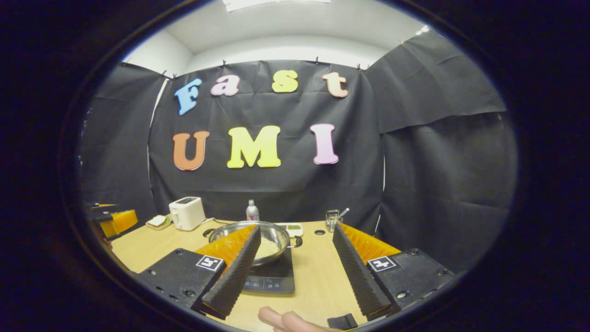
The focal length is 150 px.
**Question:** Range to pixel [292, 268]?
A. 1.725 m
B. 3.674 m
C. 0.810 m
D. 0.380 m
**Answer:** D

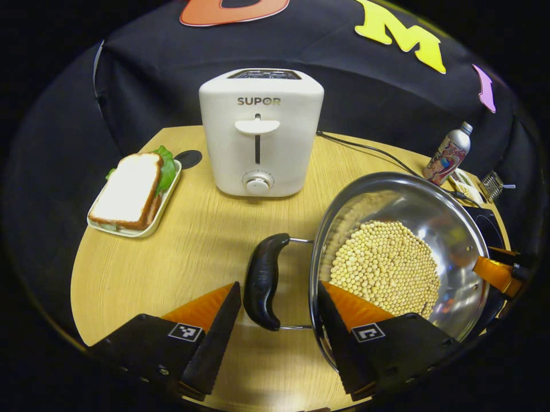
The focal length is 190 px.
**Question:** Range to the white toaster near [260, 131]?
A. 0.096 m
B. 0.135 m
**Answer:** B

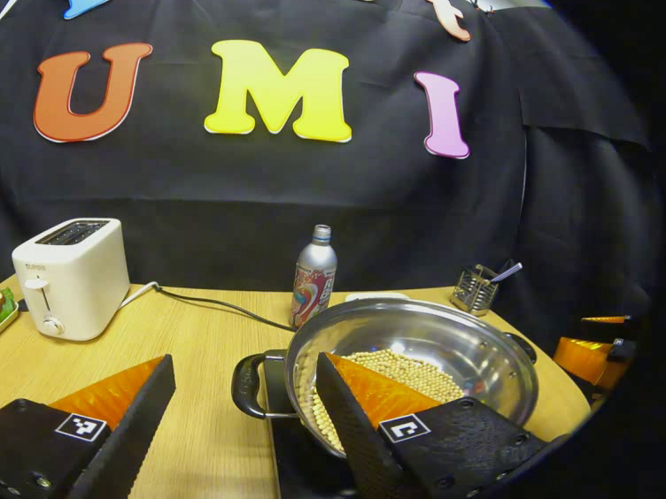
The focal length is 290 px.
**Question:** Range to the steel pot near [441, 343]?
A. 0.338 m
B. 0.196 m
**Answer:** A

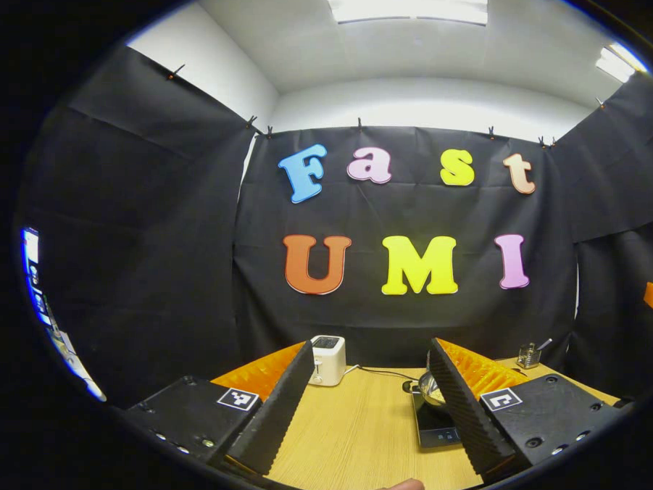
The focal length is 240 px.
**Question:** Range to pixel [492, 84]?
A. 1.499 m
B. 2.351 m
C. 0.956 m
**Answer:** A

